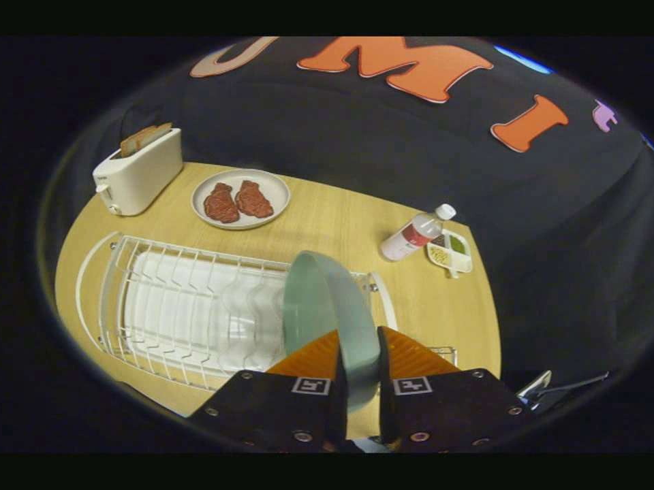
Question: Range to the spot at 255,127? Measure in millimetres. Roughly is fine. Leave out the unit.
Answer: 393

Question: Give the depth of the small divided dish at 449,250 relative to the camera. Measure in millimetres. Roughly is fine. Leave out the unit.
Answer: 494

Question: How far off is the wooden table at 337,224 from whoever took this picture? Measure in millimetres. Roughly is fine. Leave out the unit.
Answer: 455

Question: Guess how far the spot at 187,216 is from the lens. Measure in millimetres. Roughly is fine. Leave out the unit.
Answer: 366

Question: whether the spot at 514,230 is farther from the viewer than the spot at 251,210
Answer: yes

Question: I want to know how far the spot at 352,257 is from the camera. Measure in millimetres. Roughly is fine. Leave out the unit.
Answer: 422

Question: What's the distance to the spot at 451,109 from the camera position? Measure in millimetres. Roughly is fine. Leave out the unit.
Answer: 297

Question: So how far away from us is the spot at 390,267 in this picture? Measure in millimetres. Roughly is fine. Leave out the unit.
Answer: 434

